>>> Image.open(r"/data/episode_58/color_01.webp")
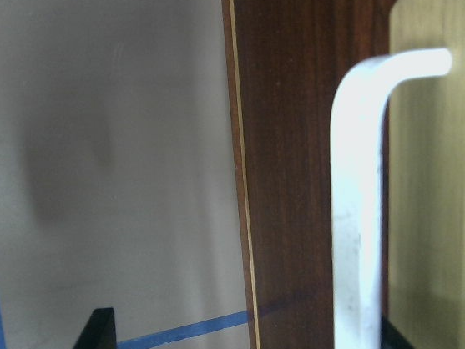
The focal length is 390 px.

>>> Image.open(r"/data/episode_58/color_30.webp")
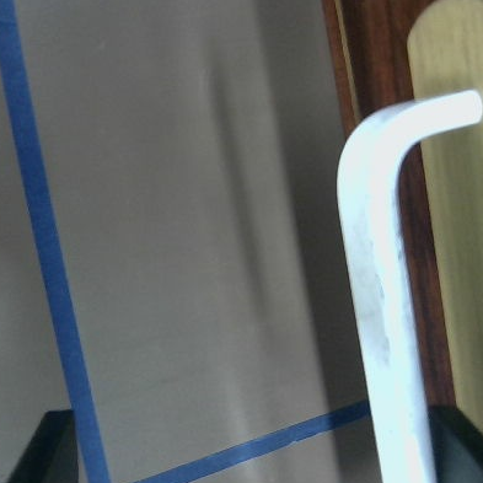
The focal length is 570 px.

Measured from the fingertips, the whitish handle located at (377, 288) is 5.4 centimetres away.
